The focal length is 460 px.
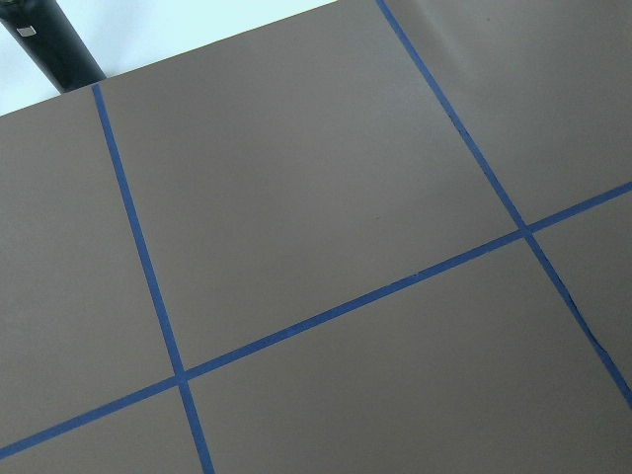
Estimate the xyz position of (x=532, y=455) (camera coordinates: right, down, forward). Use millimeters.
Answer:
(203, 203, 429)

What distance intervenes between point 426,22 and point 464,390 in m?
0.472

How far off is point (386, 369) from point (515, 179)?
0.875 feet

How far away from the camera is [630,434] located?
1.423 ft

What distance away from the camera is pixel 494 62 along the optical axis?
0.592 m

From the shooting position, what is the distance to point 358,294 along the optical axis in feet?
1.607

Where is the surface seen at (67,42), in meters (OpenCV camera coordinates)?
(-0.339, -0.268, 0.623)

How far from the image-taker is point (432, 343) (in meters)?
0.469

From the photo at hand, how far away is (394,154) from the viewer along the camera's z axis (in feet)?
1.800

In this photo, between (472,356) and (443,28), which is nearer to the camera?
(472,356)

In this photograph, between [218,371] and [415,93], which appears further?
[415,93]

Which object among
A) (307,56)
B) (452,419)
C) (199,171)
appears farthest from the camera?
(307,56)

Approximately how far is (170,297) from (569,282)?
42.5 centimetres

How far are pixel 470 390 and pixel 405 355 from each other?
0.070 m

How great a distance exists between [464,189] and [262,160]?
23.9 centimetres

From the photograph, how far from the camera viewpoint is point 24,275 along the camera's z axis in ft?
1.666

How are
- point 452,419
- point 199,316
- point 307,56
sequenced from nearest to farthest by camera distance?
point 452,419 < point 199,316 < point 307,56

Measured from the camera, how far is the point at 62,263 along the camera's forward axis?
0.512 metres

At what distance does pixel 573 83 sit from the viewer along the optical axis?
0.577m

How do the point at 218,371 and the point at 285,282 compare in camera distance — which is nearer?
the point at 218,371

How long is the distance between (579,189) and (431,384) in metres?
0.284

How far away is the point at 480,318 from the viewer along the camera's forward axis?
1.562 ft

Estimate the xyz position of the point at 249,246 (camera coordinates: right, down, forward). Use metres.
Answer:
(-0.075, 0.007, 0.513)
